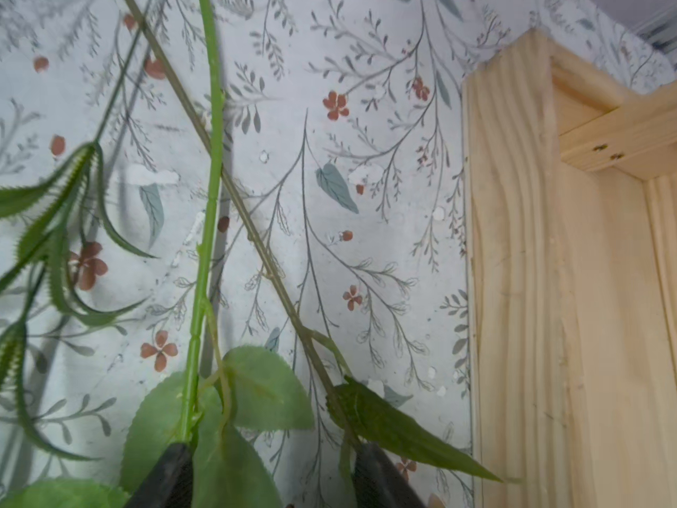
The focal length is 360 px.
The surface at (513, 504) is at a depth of 8 inches.
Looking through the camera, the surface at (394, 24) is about 11 inches away.
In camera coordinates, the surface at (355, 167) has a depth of 9 inches.
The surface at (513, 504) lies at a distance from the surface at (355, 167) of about 7 inches.
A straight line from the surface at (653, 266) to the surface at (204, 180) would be 16 inches long.
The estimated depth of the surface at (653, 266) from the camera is 15 inches.
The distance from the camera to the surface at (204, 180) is 7 inches.
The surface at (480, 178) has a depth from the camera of 10 inches.
